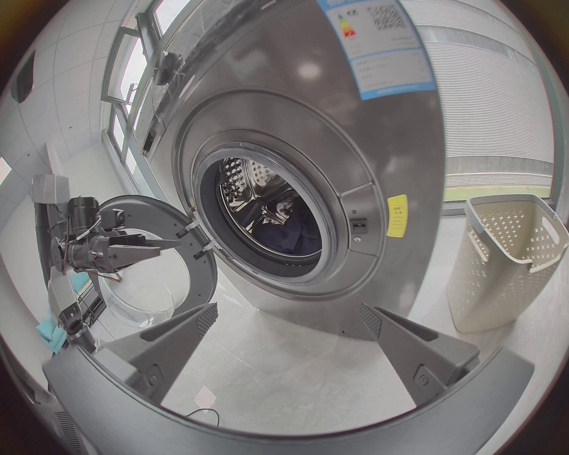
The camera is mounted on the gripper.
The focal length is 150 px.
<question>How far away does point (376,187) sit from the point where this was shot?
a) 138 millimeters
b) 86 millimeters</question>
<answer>a</answer>
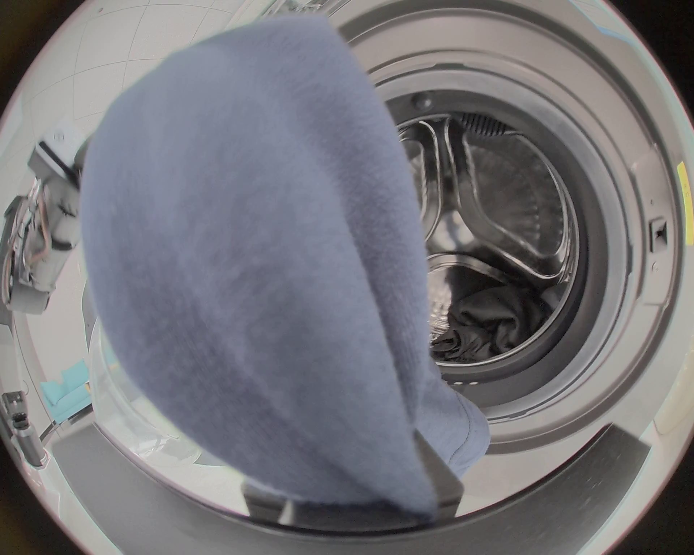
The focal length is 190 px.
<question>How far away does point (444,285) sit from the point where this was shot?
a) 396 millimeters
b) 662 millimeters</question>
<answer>a</answer>
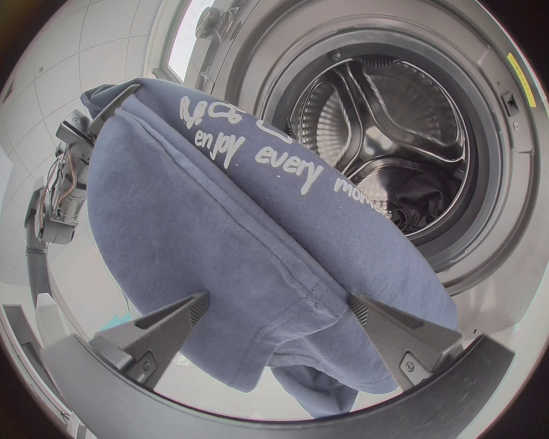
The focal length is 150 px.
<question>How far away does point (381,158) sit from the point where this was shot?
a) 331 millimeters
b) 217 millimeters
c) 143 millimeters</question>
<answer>a</answer>
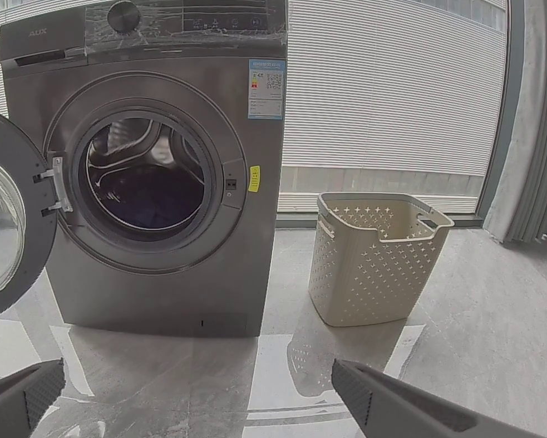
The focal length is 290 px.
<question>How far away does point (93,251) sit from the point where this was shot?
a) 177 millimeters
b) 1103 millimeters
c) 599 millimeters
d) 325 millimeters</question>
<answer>c</answer>
